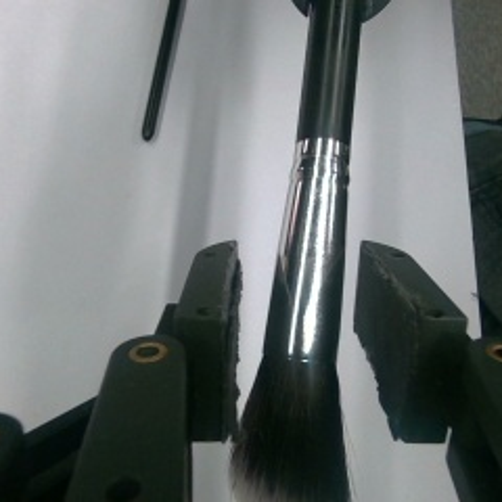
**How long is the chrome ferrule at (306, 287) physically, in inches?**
Around 1.8 inches long.

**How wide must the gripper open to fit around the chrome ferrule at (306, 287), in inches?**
About 0.5 inches.

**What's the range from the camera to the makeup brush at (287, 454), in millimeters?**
Approximately 81 millimeters.

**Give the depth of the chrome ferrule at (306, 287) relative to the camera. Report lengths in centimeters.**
That's 9.0 centimeters.

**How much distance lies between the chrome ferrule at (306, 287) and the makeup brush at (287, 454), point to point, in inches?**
That's roughly 1.2 inches.

